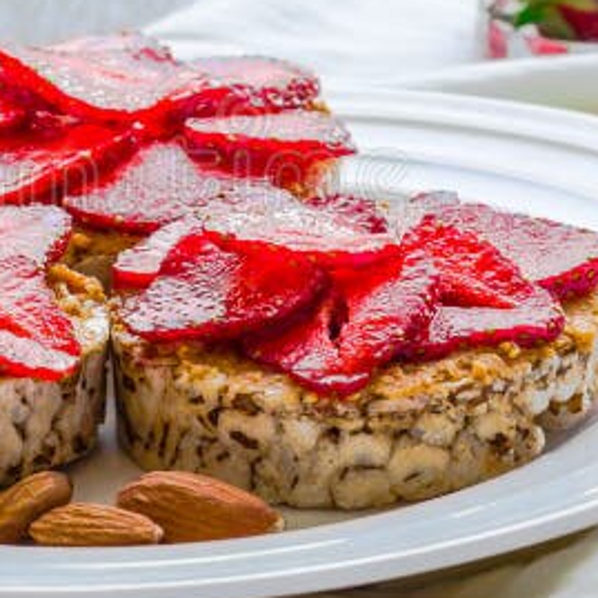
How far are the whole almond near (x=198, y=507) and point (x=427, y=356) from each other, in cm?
Roughly 4.5 centimetres.
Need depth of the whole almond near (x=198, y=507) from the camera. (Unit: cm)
The camera is 52.8 centimetres from the whole almond near (x=198, y=507).
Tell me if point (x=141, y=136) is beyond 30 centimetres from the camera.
Yes
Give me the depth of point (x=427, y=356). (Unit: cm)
Roughly 54.6 centimetres.
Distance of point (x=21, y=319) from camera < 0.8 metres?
Yes
